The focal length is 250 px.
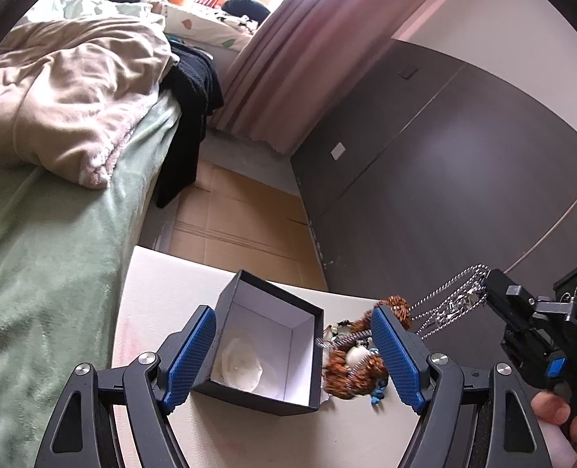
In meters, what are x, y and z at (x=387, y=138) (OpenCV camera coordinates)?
(0.463, -0.456, 1.037)

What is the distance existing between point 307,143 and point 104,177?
1537mm

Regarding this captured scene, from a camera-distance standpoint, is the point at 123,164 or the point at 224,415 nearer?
the point at 224,415

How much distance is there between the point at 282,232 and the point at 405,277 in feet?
2.011

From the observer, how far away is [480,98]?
25.16 inches

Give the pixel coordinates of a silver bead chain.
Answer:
(447, 304)

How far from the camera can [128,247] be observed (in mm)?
272

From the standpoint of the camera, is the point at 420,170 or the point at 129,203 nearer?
the point at 129,203

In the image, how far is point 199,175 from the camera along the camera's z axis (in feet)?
3.650

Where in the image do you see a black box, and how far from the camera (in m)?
(266, 348), 0.255 m

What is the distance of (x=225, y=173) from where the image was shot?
4.072 feet

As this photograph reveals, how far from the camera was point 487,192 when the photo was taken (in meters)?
0.601

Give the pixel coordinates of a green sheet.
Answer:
[49, 264]

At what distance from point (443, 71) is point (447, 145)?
44.7 cm

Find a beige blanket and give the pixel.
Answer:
[70, 104]

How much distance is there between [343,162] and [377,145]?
23.0 centimetres

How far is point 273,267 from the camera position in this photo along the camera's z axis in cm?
100.8

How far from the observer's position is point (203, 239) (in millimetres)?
894

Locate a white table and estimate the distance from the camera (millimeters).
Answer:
[250, 436], 176 millimeters

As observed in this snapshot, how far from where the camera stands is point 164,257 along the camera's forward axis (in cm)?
25.3

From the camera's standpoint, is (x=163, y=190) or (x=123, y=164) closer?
(x=123, y=164)

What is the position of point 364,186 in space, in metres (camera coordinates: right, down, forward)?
(0.351, -0.222, 1.093)
